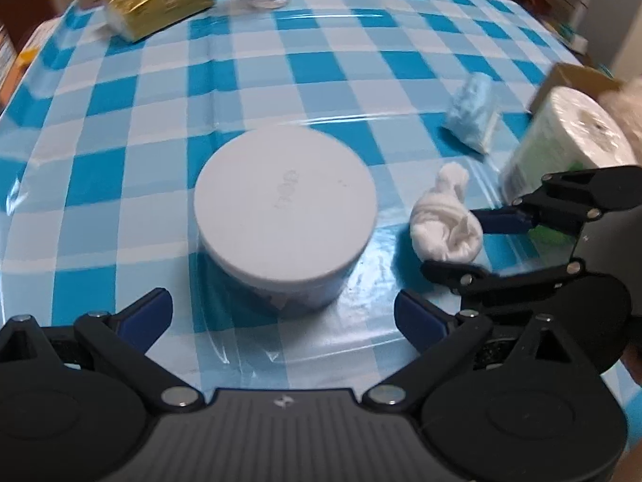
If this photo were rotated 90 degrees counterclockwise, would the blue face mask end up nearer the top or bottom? top
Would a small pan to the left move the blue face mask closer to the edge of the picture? yes
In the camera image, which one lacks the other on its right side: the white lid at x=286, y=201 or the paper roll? the paper roll
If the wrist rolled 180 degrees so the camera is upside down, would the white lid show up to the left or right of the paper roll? right
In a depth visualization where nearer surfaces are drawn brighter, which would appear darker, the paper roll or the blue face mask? the blue face mask
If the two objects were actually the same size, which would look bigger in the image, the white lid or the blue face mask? the white lid
